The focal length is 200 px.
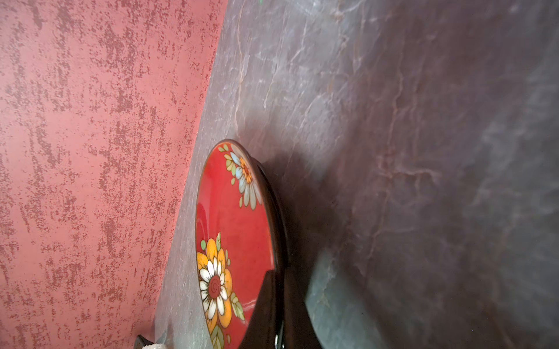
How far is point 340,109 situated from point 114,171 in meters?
0.425

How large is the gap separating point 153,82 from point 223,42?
5.35 inches

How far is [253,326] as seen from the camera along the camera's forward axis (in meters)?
0.063

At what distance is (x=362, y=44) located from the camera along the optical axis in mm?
98

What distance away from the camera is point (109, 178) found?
1.205ft

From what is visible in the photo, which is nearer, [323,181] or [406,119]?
[406,119]

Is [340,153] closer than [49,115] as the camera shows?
Yes

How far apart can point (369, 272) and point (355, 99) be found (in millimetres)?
77

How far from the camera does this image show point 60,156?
1.031 ft

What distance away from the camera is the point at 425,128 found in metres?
0.074

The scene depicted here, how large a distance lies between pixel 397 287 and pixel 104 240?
0.569 meters

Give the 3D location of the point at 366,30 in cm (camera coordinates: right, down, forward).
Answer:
(4.5, -6.5, 9.7)

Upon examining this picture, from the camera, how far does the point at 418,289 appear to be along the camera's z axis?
7.1cm

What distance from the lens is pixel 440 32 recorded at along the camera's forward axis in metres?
0.072

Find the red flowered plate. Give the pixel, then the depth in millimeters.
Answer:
(235,211), 159 millimeters

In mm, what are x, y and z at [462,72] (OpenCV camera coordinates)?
(63, -31, 66)

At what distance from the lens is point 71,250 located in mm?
413

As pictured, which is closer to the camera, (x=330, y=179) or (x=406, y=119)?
(x=406, y=119)
